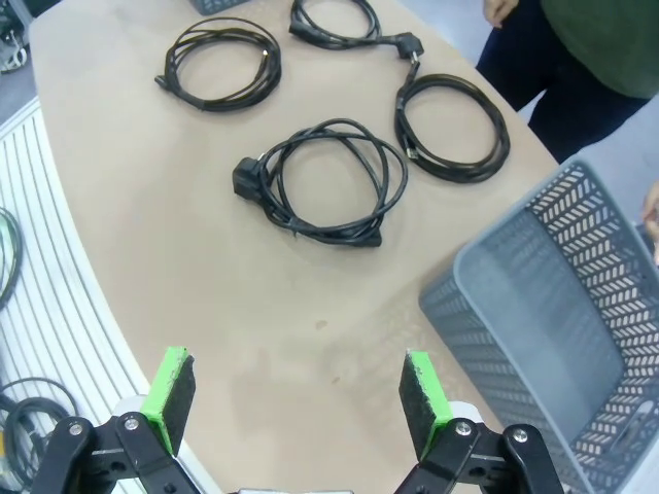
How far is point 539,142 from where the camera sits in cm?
47.0

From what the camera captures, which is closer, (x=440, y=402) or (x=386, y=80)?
(x=440, y=402)

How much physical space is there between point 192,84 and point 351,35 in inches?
9.58

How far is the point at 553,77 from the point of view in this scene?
655 millimetres

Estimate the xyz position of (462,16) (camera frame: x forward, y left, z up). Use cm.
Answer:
(164.0, -71.6, 128.7)

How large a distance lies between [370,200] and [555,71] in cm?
58.9

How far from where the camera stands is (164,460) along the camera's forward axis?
0.222 feet

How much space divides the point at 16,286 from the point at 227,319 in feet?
1.529

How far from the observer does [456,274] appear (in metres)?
0.272

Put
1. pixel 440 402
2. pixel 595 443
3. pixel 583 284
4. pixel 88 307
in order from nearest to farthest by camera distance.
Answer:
pixel 440 402
pixel 595 443
pixel 583 284
pixel 88 307

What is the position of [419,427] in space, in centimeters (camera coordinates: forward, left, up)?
(9.9, -2.6, -5.0)

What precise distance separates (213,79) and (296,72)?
11.2 cm

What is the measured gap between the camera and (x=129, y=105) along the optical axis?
43.3cm

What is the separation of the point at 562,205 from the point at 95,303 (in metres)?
0.669

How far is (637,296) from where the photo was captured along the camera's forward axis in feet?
1.087

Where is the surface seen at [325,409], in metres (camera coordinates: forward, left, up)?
(0.358, 0.004, -0.155)

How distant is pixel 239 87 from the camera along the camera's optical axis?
450 millimetres

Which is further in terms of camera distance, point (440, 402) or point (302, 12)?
point (302, 12)

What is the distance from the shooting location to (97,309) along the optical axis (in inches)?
19.82

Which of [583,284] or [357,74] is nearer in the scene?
[583,284]

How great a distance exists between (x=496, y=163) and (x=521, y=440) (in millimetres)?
432

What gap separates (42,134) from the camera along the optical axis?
57.7 centimetres

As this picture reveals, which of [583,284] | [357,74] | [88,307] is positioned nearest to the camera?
[583,284]
